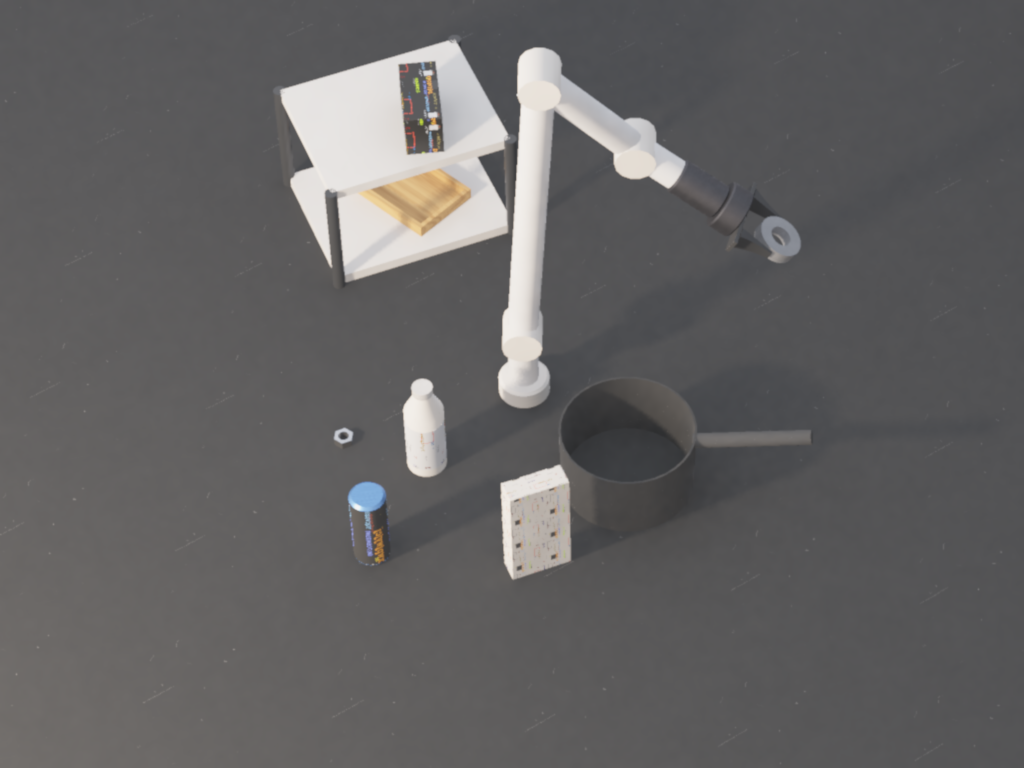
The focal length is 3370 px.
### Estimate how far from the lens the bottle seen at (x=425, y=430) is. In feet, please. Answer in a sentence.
In camera coordinates, the bottle seen at (x=425, y=430) has a depth of 16.0 ft.

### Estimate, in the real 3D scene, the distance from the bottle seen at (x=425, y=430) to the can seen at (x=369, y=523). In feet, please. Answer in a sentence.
From the bottle seen at (x=425, y=430) to the can seen at (x=369, y=523) it is 0.6 ft.

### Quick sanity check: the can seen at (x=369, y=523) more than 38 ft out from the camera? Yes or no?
no

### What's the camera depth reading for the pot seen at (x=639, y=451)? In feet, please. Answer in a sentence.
From the look of it, the pot seen at (x=639, y=451) is 16.3 ft from the camera.

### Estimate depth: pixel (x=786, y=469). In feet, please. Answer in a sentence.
Pixel (x=786, y=469) is at a depth of 16.3 ft.

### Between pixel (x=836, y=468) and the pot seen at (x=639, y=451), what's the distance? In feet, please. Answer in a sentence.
The real-world distance between pixel (x=836, y=468) and the pot seen at (x=639, y=451) is approximately 1.0 ft.

